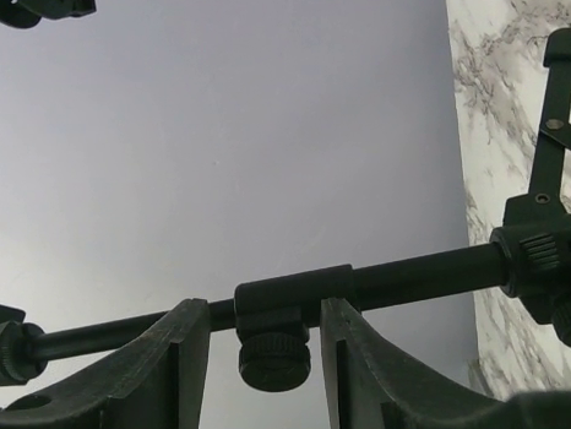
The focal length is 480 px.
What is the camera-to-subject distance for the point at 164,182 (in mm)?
552

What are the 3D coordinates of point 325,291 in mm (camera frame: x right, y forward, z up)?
(13, 151, -24)

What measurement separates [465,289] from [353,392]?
7.8cm

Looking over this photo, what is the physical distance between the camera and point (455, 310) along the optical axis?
0.588 metres

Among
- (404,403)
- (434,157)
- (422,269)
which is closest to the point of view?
(404,403)

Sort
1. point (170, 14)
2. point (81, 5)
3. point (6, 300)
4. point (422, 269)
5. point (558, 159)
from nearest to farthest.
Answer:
point (422, 269), point (558, 159), point (81, 5), point (170, 14), point (6, 300)

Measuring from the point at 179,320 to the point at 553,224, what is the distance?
0.353 ft

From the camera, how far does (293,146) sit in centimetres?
52.8

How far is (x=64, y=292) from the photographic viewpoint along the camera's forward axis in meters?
0.614

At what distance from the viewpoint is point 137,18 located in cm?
49.3

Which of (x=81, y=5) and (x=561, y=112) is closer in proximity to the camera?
(x=561, y=112)

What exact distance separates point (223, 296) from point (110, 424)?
54.8 cm

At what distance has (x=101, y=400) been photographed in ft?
0.229

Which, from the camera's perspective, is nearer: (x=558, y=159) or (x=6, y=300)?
(x=558, y=159)

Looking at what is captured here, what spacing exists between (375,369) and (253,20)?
0.460 metres

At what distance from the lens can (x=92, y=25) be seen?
498mm

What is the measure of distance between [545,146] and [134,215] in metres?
0.479

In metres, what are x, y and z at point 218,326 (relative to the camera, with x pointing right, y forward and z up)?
(-0.023, 0.161, -0.038)

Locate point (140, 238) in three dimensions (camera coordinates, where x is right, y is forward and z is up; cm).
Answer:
(-17.5, 57.9, -2.9)

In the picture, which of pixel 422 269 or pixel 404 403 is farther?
pixel 422 269

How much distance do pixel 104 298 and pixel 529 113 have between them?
0.527 m

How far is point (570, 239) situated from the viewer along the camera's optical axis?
0.130 m

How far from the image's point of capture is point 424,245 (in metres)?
0.558
